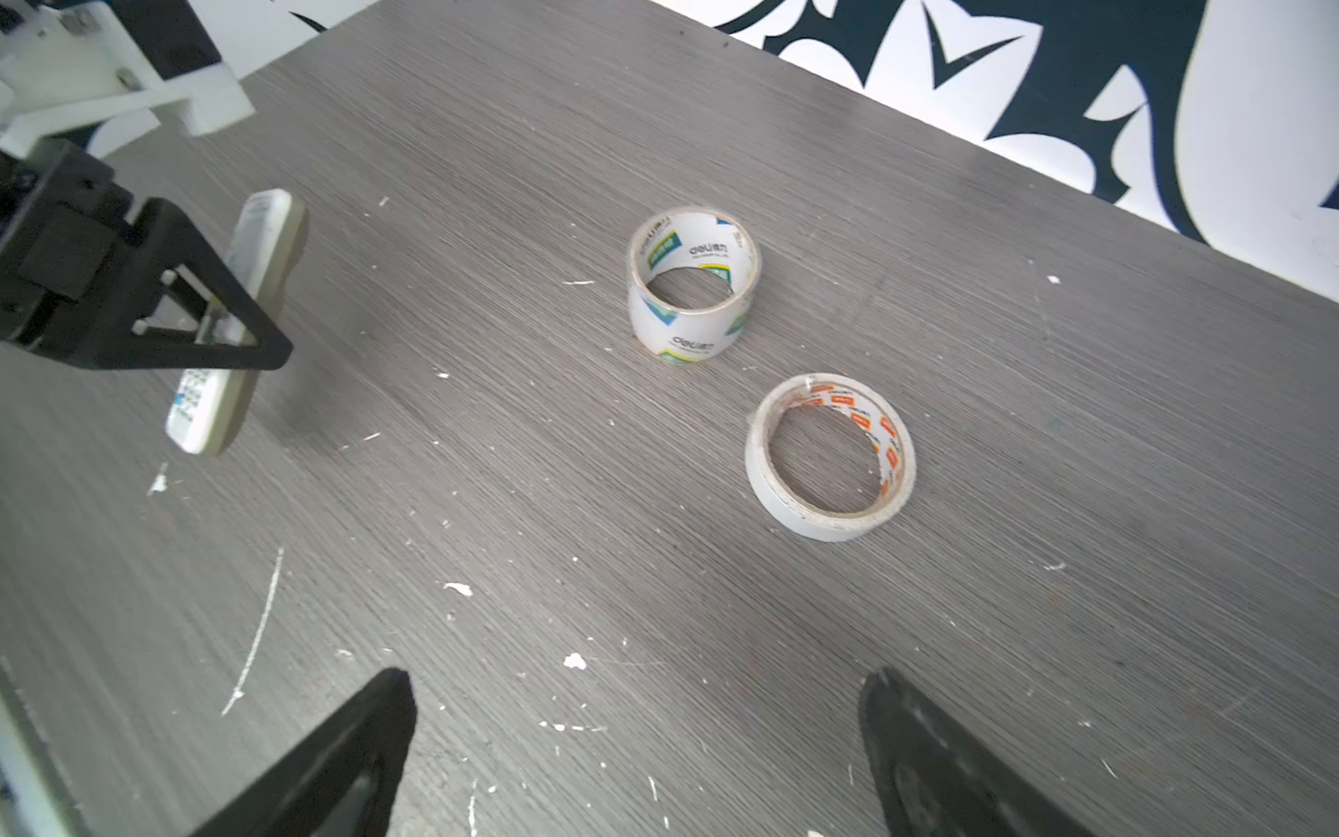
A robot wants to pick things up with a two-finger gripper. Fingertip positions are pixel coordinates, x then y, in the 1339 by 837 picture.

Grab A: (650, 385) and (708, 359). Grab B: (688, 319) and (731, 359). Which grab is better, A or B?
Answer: B

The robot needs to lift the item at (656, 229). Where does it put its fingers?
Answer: [[614, 285], [659, 289]]

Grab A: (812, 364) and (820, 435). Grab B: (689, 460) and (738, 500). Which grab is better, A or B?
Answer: A

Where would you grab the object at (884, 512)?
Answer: [[748, 399], [794, 437]]

